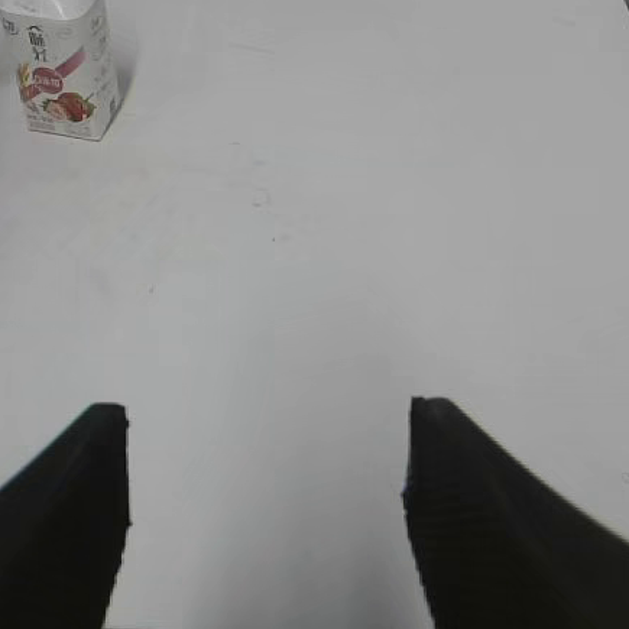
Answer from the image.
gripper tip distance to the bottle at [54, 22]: 379 mm
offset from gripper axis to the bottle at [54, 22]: 121 mm left, then 50 mm up
